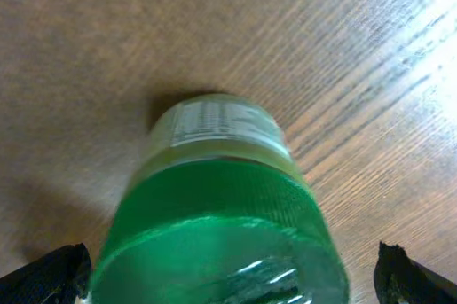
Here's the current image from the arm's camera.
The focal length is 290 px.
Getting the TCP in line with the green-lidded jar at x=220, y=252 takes 0 cm left and 3 cm up.
